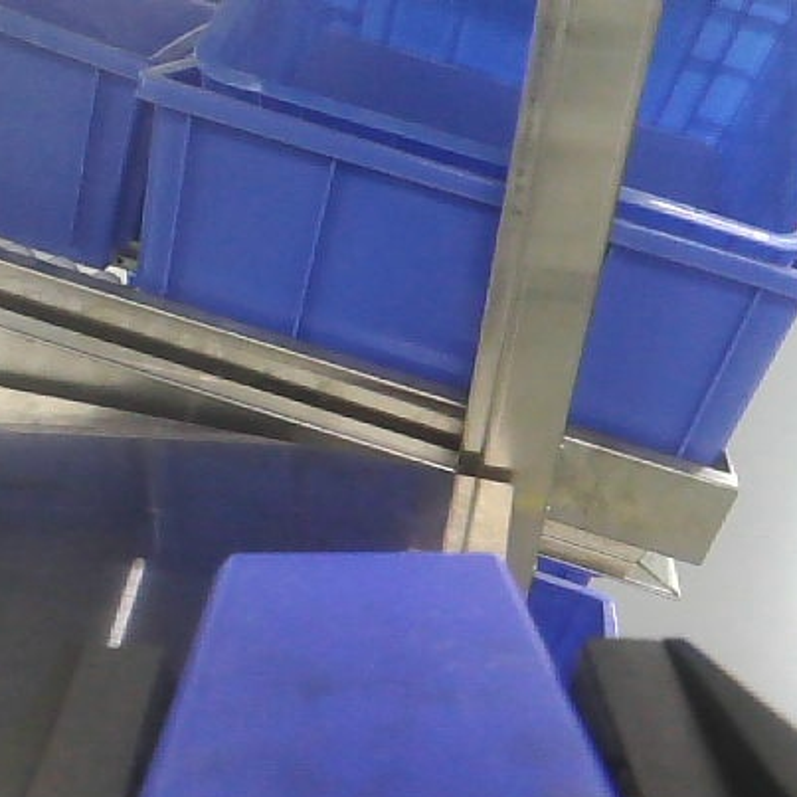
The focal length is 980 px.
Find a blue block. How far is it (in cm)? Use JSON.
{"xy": [376, 772], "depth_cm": 8.2}
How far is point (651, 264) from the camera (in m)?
0.629
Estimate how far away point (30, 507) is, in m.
0.540
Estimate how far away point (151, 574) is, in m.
0.499
